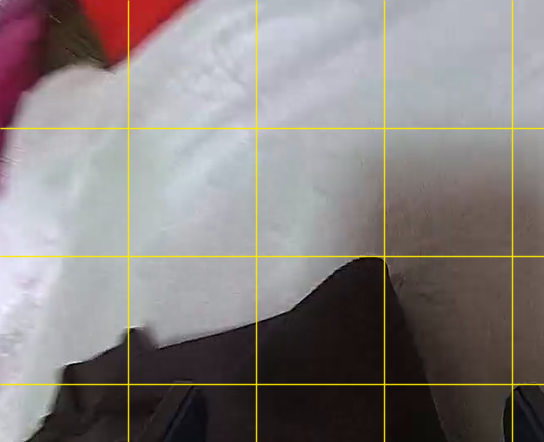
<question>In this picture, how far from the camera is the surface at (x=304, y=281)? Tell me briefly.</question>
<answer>It's roughly 21.6 cm from the lens.</answer>
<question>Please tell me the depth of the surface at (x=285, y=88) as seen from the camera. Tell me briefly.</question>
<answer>Somewhere near 28.5 cm.</answer>
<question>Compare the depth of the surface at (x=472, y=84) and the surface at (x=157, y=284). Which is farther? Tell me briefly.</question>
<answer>I think the surface at (x=157, y=284).</answer>
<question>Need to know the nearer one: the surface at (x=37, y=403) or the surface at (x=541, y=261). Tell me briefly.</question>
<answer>The surface at (x=541, y=261).</answer>
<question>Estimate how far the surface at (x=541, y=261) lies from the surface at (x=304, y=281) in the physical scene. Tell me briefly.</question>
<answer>It's about 10.1 cm.</answer>
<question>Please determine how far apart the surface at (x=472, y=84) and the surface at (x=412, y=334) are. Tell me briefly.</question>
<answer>Close to 10.5 cm.</answer>
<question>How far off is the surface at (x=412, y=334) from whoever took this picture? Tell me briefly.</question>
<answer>That's 17.2 cm.</answer>
